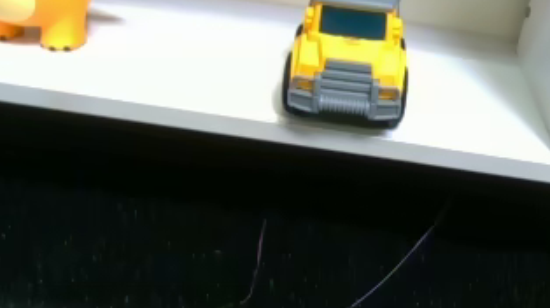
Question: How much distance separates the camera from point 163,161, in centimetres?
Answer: 44cm.

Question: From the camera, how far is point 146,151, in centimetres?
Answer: 45cm.

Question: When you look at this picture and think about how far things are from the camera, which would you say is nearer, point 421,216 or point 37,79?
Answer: Point 37,79.

